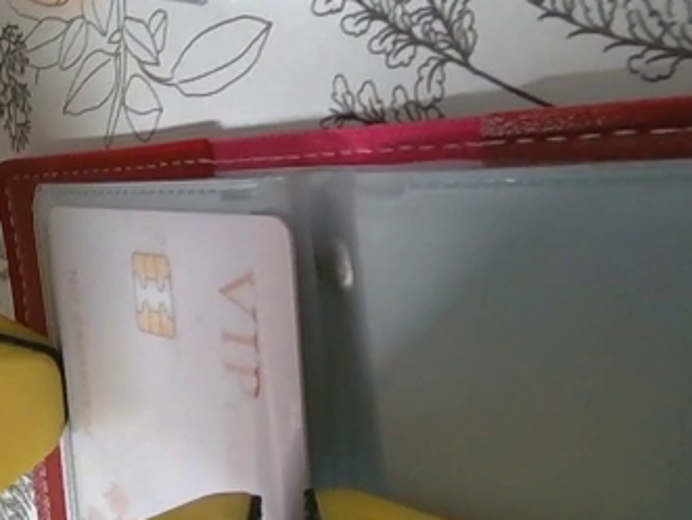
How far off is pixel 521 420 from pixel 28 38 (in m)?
0.104

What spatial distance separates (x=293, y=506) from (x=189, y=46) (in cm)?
6.1

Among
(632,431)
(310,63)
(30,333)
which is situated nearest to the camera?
(632,431)

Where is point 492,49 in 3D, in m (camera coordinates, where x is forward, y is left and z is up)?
(0.081, -0.014, 0.021)

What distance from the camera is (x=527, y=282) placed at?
79 mm

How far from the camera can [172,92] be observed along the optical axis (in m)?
0.114

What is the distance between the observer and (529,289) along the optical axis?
0.258ft

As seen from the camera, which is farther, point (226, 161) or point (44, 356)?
point (44, 356)

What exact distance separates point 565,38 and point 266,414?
0.052 meters

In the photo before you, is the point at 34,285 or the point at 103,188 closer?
the point at 103,188

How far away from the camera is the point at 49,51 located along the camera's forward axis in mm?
131

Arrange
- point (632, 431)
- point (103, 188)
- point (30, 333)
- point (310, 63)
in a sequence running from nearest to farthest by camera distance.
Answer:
point (632, 431), point (310, 63), point (103, 188), point (30, 333)

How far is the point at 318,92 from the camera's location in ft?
0.317

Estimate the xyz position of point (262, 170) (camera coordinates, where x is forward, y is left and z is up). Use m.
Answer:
(0.101, 0.011, 0.011)

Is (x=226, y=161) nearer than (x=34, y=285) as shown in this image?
Yes

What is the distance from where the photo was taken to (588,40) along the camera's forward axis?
75 mm

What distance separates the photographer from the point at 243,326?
0.311 ft

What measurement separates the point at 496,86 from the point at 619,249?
0.020 meters

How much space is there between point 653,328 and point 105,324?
74mm

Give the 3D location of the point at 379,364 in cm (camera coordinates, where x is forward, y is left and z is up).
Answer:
(8.9, -0.3, -1.1)

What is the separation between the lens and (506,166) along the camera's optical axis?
0.080 metres

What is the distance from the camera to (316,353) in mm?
94
